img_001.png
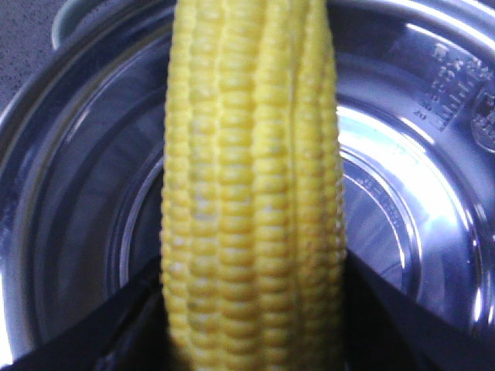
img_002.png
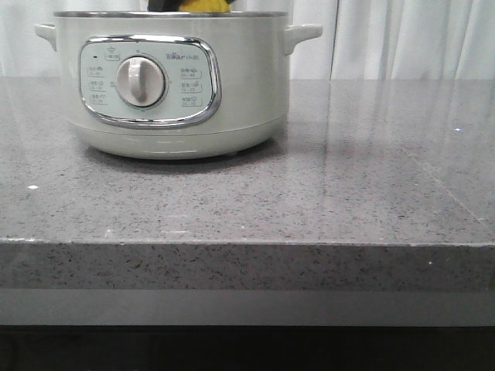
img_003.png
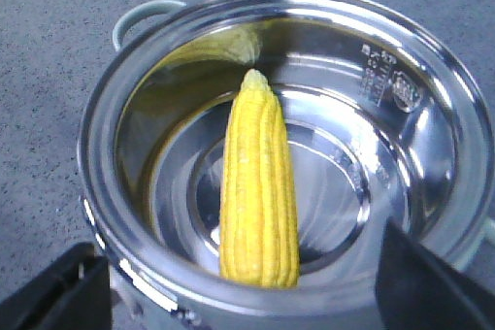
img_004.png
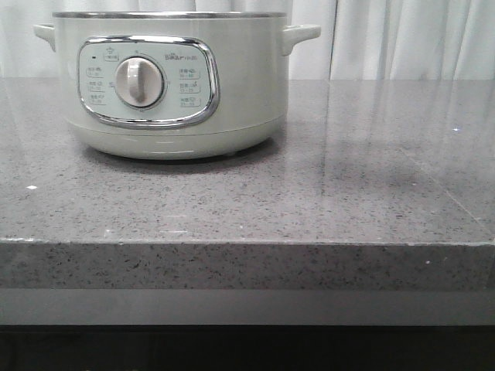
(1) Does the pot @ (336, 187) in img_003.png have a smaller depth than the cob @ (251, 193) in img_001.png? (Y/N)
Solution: N
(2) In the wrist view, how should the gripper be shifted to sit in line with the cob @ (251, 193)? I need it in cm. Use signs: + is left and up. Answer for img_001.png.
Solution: +0.1, +4.0
